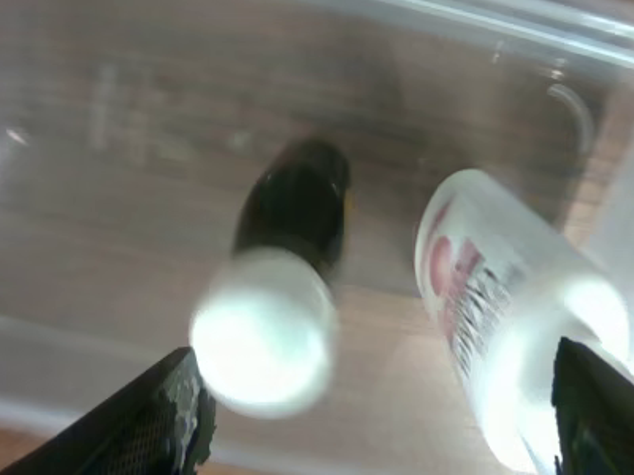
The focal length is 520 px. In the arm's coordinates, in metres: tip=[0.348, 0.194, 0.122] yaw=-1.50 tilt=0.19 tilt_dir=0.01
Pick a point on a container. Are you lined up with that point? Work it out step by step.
Container: pixel (105, 48)
Spot straight below the gripper: (354, 198)
Offset right in the image ≈ -0.101 m
Offset up in the image ≈ 0.062 m
Image right, in the arm's axes = (cos(yaw), sin(yaw)) = (cos(-1.50), sin(-1.50)) = (0.071, -0.997)
Image up, in the arm's axes = (-sin(yaw), cos(yaw)) = (0.997, 0.071)
Move = offset right × image right + offset up × image up = -0.101 × (0.071, -0.997) + 0.062 × (0.997, 0.071) = (0.055, 0.105) m
Goal = tip + move = (0.348, 0.194) + (0.055, 0.105) = (0.403, 0.299) m
Length of the move = √(0.055² + 0.105²) = 0.119 m
Lined up (within 0.02 m)? 0.119 ≥ 0.02, so no
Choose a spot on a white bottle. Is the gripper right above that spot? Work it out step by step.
White bottle: pixel (514, 292)
Spot straight below the gripper: (354, 198)
Offset right in the image ≈ 0.039 m
Offset up in the image ≈ 0.001 m
Image right, in the arm's axes = (cos(yaw), sin(yaw)) = (cos(-1.50), sin(-1.50)) = (0.071, -0.997)
Image up, in the arm's axes = (-sin(yaw), cos(yaw)) = (0.997, 0.071)
Move = offset right × image right + offset up × image up = 0.039 × (0.071, -0.997) + 0.001 × (0.997, 0.071) = (0.004, -0.039) m
Goal = tip + move = (0.348, 0.194) + (0.004, -0.039) = (0.352, 0.155) m
Length of the move = √(0.004² + (-0.039)²) = 0.039 m
Lined up (within 0.02 m)? 0.039 ≥ 0.02, so no
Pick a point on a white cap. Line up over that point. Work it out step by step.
White cap: pixel (263, 319)
Spot straight below the gripper: (354, 198)
Offset right in the image ≈ -0.020 m
Offset up in the image ≈ 0.004 m
Image right, in the arm's axes = (cos(yaw), sin(yaw)) = (cos(-1.50), sin(-1.50)) = (0.071, -0.997)
Image up, in the arm's axes = (-sin(yaw), cos(yaw)) = (0.997, 0.071)
Move = offset right × image right + offset up × image up = -0.020 × (0.071, -0.997) + 0.004 × (0.997, 0.071) = (0.003, 0.020) m
Goal = tip + move = (0.348, 0.194) + (0.003, 0.020) = (0.351, 0.214) m
Length of the move = √(0.003² + 0.020²) = 0.02022 m
Already lined up (within 0.02 m)? 0.02022 ≥ 0.02, so no
